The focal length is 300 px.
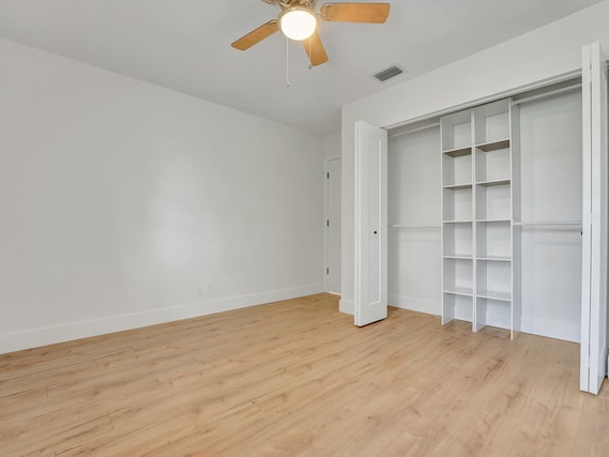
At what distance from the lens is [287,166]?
4852 mm

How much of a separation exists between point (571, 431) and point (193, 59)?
155 inches

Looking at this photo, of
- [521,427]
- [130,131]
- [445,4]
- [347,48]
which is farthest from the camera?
[130,131]

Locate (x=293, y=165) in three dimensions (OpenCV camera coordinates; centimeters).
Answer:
(-18, -103, 494)

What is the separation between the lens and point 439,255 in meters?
3.83

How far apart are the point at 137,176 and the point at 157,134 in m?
0.56

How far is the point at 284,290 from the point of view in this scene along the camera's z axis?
187 inches

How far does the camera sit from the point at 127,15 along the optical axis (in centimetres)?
238

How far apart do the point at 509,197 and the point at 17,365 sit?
184 inches

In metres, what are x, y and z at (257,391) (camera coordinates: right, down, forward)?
(-0.31, 1.07, 2.00)

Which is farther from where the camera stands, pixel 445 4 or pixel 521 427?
pixel 445 4

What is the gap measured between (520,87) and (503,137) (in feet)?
2.34

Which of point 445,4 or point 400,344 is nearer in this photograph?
point 445,4

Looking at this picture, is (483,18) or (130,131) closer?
(483,18)

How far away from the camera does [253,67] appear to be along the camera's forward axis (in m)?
3.14

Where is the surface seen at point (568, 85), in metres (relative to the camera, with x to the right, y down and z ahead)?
(2.39, -1.30, 2.75)

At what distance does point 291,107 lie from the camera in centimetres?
415

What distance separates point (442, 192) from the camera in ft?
11.4

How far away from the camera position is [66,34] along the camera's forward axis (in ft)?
8.54

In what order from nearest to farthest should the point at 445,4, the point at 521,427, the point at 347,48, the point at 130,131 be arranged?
the point at 521,427
the point at 445,4
the point at 347,48
the point at 130,131

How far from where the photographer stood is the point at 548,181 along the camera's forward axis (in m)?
2.98

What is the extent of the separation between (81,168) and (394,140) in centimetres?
374

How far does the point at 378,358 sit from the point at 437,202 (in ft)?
7.25
